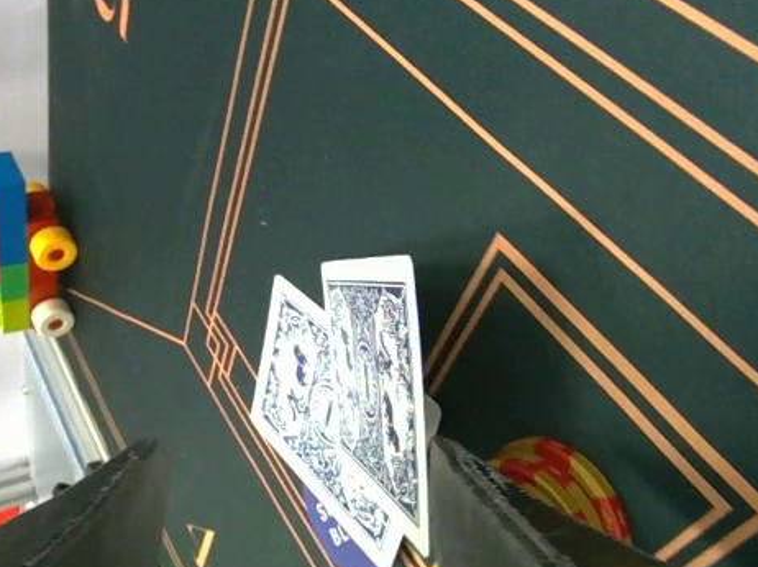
Q1. What is the depth value of the card seen at x=297, y=392? No need to be exact.
A1. Approximately 249 millimetres

Q2. For the card seen at x=297, y=392, what's the left/right correction for the gripper? No need to be exact.
A2. Right 2 millimetres

